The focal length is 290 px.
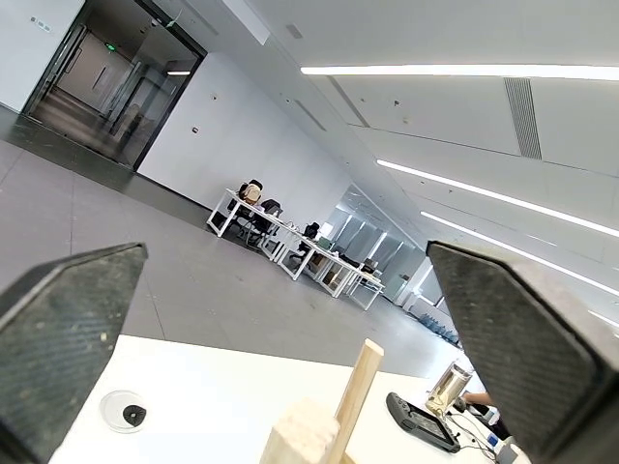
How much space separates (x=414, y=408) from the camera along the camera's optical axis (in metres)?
0.799

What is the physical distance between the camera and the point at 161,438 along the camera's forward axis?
13.13 inches

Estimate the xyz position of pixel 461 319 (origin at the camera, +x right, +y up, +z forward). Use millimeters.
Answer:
(42, -21, 78)

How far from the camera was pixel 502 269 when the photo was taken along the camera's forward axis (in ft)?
0.211

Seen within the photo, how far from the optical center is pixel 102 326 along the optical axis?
7.2 cm

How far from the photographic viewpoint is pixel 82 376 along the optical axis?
0.064m

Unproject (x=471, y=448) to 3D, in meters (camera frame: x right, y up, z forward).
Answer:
(0.503, -0.622, 0.882)

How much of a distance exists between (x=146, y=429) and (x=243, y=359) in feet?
0.826

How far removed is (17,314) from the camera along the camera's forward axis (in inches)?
1.90

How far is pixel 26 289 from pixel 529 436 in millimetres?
97

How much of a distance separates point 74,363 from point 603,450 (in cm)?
9.5

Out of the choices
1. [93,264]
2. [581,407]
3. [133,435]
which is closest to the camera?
[581,407]

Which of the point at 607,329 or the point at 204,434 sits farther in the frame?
the point at 204,434

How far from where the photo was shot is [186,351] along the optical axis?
0.494 metres

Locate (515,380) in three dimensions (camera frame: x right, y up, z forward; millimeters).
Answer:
(42, -28, 59)

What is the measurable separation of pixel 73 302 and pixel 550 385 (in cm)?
9.2

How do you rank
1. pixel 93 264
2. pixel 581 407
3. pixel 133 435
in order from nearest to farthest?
1. pixel 581 407
2. pixel 93 264
3. pixel 133 435

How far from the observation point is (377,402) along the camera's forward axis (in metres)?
0.786

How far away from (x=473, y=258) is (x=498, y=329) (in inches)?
0.71

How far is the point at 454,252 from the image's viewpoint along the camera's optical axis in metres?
0.082

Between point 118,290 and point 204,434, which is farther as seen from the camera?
point 204,434
